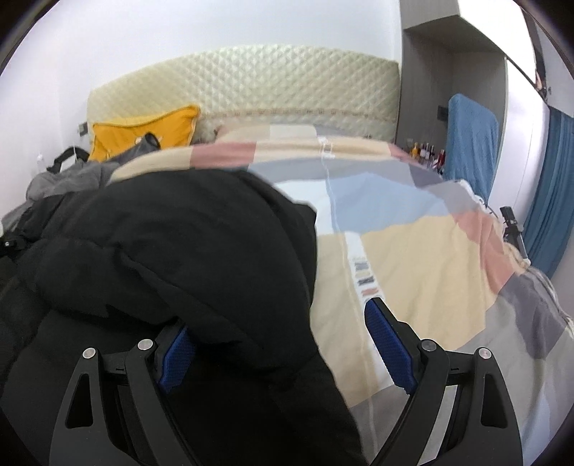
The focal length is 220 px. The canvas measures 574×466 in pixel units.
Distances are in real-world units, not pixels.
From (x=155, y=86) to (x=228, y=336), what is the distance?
1.167 metres

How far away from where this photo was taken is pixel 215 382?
0.106 meters

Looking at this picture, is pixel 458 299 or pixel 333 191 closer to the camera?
pixel 458 299

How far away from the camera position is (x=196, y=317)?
88mm

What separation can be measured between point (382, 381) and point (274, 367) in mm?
89

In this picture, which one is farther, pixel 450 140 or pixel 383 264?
pixel 450 140

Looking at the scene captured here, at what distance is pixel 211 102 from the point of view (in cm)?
81.2

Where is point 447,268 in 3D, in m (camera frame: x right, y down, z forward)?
(0.215, 0.040, 0.231)

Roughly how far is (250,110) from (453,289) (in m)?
0.961

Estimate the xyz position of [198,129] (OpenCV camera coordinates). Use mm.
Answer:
(-393, -497, 862)

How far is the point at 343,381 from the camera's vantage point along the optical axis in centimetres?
13.6

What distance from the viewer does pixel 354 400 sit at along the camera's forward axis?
0.387 feet

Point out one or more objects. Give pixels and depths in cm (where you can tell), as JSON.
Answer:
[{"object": "quilted headboard", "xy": [269, 86], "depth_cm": 79.3}, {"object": "blue chair", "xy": [470, 143]}, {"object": "patchwork bedcover", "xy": [413, 251], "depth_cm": 26.9}, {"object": "jacket", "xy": [172, 251], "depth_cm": 9.9}]

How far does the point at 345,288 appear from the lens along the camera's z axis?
0.228 m

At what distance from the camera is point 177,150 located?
553 millimetres

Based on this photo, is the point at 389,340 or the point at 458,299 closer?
the point at 389,340

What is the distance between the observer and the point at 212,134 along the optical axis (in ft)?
2.895

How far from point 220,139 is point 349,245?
2.080ft
